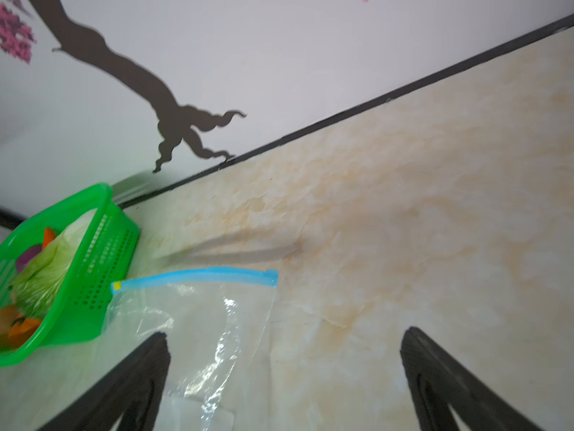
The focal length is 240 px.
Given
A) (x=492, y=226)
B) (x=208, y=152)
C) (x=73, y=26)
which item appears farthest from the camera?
(x=208, y=152)

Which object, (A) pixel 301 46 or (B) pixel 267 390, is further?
(A) pixel 301 46

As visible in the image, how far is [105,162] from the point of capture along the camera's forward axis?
50.2 cm

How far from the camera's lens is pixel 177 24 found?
31.7cm

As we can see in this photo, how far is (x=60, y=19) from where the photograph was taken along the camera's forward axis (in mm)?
308

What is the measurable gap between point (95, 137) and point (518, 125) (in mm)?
644

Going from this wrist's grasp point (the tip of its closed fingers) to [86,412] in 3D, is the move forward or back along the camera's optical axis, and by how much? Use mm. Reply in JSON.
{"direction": "back", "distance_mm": 35}

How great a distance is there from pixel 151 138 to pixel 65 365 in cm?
38.1

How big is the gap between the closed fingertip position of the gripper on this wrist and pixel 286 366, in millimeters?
174

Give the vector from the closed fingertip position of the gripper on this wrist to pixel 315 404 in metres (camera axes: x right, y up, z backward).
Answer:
(0.027, -0.108, -0.123)

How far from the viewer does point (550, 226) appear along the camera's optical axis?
201 mm

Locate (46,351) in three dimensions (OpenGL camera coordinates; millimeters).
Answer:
(-422, -223, -429)

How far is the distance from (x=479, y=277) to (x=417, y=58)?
0.967 feet

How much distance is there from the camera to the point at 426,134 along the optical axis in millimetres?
291

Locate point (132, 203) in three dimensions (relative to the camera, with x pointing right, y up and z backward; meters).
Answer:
(-0.370, 0.028, -0.573)

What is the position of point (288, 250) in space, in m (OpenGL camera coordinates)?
(0.002, -0.040, -0.303)

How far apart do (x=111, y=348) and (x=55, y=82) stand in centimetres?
39.9

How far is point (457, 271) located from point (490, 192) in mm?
82

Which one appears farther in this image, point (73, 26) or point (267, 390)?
point (73, 26)

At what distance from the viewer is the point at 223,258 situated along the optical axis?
346 millimetres

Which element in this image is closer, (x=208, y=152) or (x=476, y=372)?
(x=476, y=372)

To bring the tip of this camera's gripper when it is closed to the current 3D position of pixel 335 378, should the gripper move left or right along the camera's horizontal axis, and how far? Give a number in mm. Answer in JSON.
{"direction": "right", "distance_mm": 45}

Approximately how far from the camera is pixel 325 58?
34.8 centimetres

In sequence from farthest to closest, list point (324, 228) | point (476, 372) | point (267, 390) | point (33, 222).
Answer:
point (33, 222)
point (324, 228)
point (267, 390)
point (476, 372)

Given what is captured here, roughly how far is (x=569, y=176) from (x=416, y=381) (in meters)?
0.247

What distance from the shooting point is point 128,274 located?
0.430 m

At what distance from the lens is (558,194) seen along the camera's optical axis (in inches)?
8.17
